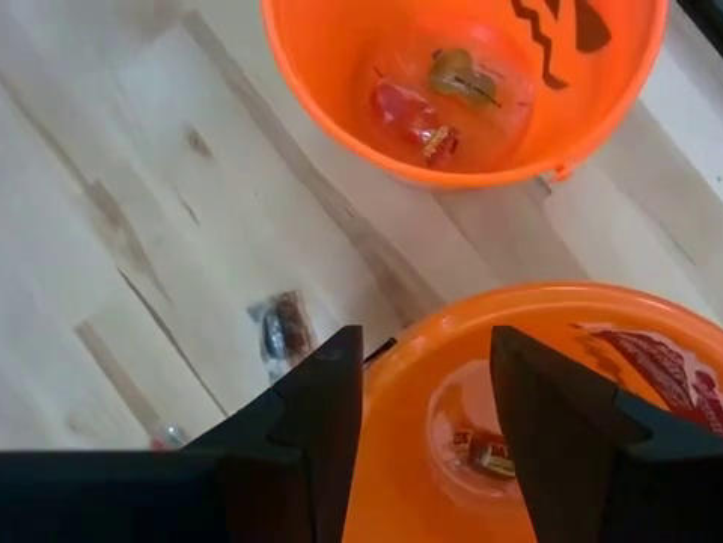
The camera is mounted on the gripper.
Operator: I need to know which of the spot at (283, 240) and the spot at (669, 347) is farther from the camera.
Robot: It's the spot at (283, 240).
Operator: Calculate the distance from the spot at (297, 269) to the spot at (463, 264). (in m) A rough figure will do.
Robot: My estimate is 0.10 meters.
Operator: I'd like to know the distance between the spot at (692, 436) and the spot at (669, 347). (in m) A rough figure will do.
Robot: It's about 0.12 meters.
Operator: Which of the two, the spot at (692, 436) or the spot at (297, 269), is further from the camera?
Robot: The spot at (297, 269), by depth.
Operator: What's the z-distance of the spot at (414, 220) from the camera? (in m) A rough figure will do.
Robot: About 0.29 meters.
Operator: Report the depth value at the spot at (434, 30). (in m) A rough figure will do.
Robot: Roughly 0.28 meters.
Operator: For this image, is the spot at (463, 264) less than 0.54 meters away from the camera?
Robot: yes
